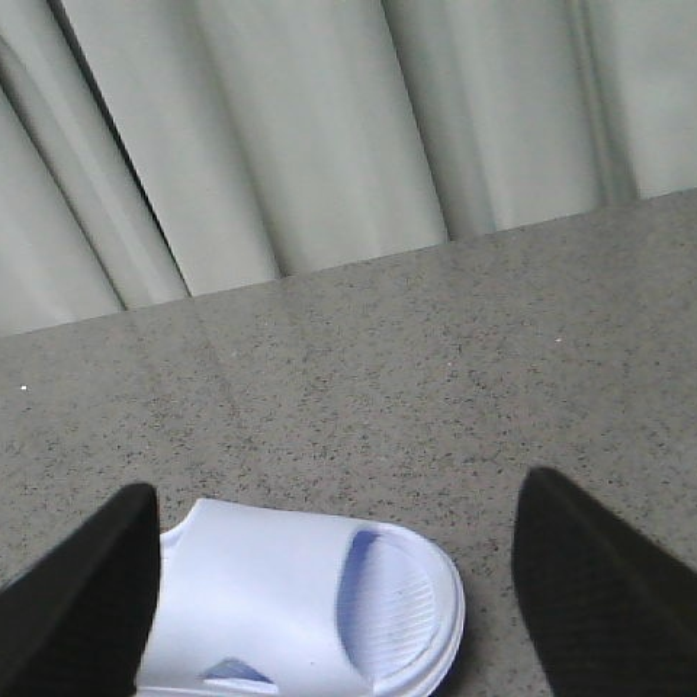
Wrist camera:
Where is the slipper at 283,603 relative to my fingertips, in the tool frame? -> Left: 0.022 meters / down: 0.135 meters / forward: 0.137 meters.
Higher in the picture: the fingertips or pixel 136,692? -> The fingertips.
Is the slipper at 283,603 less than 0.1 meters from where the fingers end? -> No.
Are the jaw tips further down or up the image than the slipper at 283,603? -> Up.
